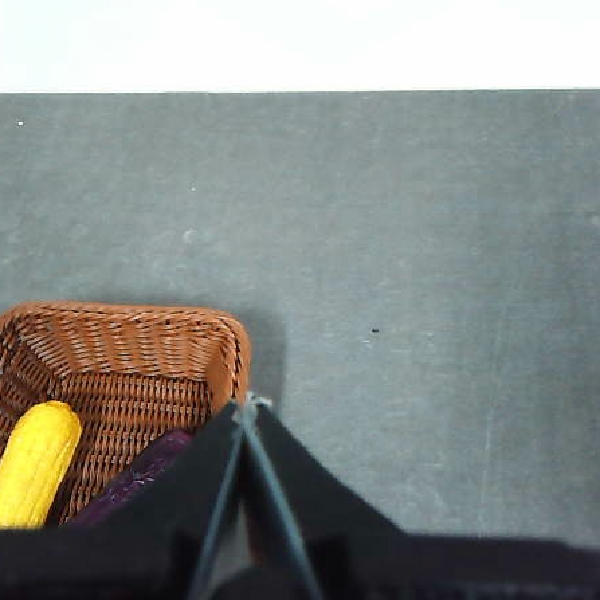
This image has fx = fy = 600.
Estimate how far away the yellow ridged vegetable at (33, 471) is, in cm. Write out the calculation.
Physical span: about 4.2 cm
Opposite edges: (2, 458), (59, 482)
Span in pixels = sqrt((59 - 2)^2 + (482 - 458)^2) = 62 px
Depth = focal length * physical span / span in pixels = 600 * 4.2 / 62 = 40.6 cm
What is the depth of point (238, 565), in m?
0.113
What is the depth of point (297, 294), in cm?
51.4
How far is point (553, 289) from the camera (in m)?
0.497
